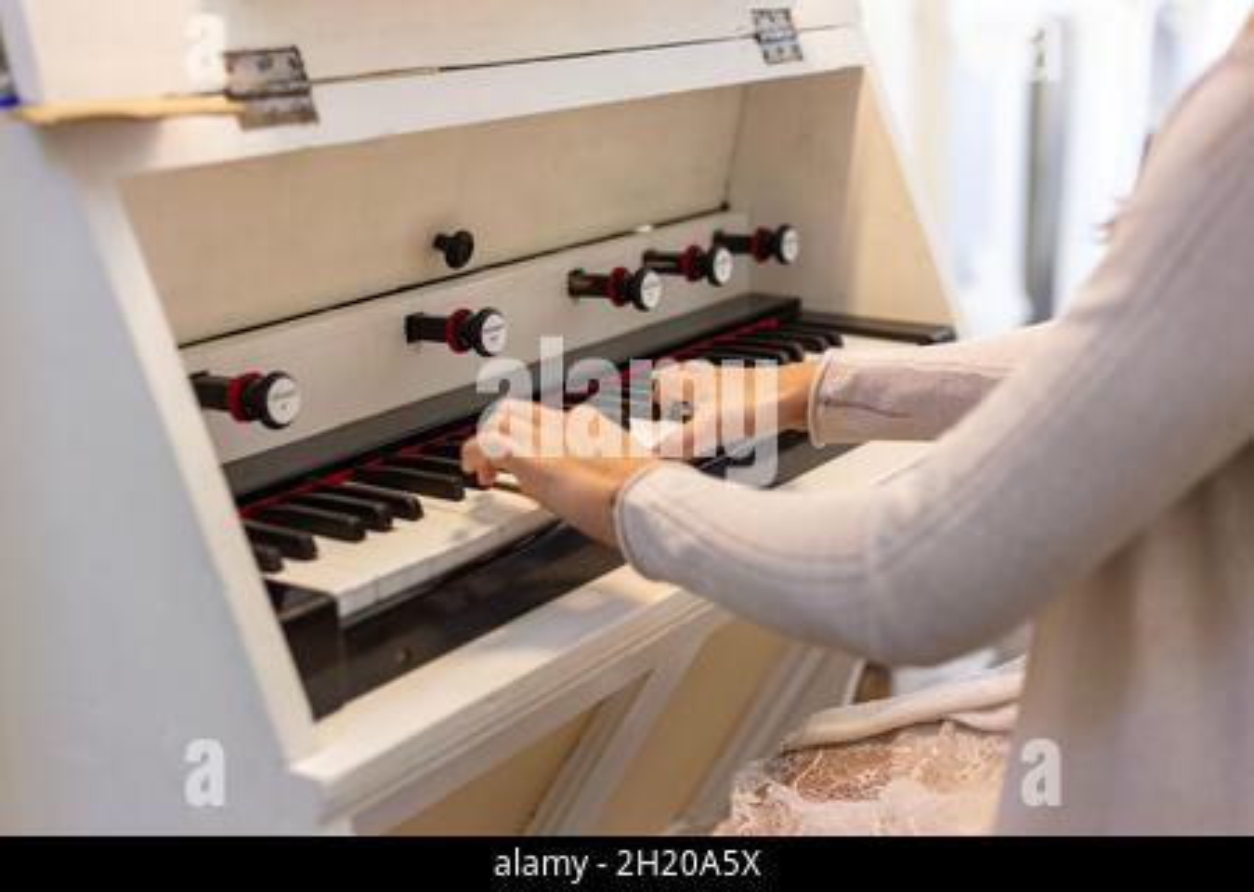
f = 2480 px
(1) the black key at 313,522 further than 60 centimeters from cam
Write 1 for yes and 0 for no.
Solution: 1
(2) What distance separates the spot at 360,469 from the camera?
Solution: Around 159 centimeters.
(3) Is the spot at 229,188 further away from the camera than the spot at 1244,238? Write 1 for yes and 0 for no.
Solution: 1
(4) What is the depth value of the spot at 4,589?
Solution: Around 147 centimeters.
